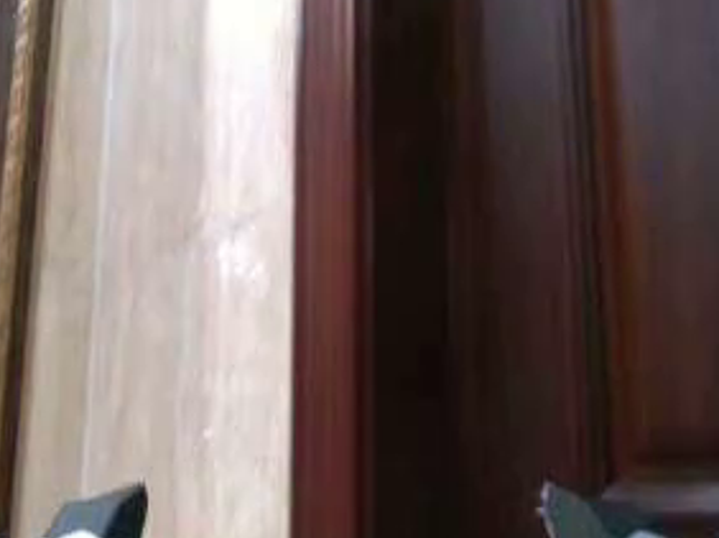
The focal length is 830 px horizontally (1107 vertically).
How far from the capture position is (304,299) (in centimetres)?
65.7

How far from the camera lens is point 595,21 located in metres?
0.65

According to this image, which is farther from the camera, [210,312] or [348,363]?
[210,312]

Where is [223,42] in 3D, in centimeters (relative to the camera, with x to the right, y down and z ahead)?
(-13.7, -17.2, 82.4)

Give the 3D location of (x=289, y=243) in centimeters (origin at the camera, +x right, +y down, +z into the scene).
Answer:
(-6.1, -1.7, 71.2)

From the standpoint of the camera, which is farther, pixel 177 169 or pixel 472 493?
pixel 177 169

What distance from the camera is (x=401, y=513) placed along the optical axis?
0.64 meters

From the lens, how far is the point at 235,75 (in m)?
0.80

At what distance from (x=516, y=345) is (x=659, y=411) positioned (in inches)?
4.53

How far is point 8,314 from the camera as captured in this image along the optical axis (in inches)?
35.60

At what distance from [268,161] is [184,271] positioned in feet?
0.44

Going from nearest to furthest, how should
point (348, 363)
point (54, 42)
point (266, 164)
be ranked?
point (348, 363) < point (266, 164) < point (54, 42)

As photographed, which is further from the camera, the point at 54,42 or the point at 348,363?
the point at 54,42

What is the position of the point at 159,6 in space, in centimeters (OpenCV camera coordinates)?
(-22.7, -22.3, 92.2)

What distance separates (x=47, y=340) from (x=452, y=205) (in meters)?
0.51

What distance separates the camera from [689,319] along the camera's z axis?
56.7 centimetres

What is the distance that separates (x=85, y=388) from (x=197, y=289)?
0.687 ft

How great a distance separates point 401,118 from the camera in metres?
0.71

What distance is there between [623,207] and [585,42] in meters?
0.11

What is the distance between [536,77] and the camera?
67.7 centimetres

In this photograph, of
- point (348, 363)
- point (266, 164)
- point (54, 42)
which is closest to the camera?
point (348, 363)

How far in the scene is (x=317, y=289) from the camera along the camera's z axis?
652mm

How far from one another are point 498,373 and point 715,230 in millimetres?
175
